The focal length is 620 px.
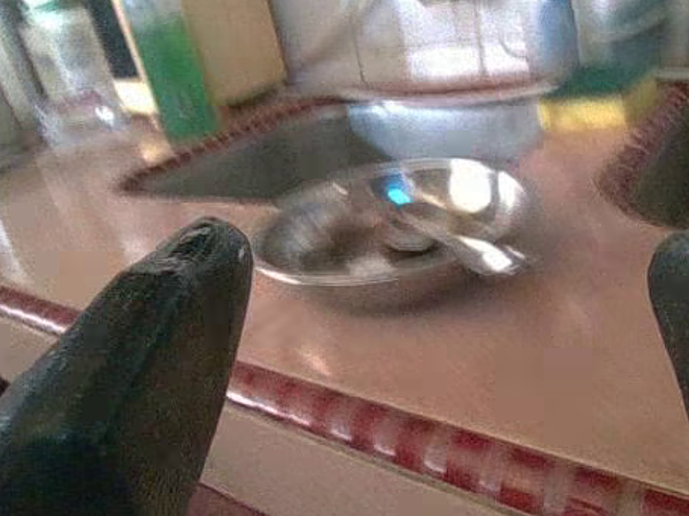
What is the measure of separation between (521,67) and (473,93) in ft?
0.29

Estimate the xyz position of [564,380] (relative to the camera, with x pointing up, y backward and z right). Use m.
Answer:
(-0.041, -0.203, 0.074)

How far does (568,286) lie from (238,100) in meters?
0.66

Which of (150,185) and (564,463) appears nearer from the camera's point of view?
(564,463)

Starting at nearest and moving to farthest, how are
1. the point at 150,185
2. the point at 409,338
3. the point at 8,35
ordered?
1. the point at 409,338
2. the point at 150,185
3. the point at 8,35

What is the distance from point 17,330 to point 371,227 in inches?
8.59

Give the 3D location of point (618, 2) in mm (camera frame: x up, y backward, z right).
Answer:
(222, -499, 237)

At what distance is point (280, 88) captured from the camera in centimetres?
89.0

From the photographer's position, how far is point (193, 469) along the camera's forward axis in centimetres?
8.2

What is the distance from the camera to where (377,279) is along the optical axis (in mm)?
252

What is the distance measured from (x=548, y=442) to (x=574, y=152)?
26.9 centimetres

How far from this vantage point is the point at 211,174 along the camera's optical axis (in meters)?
0.71

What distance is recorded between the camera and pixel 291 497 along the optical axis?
254 millimetres

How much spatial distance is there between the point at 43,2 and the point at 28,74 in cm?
13.3

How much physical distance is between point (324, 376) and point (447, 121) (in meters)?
0.50

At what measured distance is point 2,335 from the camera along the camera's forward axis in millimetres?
408

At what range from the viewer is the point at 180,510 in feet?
0.26

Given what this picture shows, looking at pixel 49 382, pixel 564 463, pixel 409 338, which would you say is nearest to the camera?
pixel 49 382

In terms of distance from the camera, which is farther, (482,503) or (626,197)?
(626,197)

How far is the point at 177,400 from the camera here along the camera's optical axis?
0.243ft

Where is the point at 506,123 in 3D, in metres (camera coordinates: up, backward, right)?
(0.144, -0.634, 0.173)

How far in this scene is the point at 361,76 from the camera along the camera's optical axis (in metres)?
0.84

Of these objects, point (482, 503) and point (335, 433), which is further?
point (335, 433)
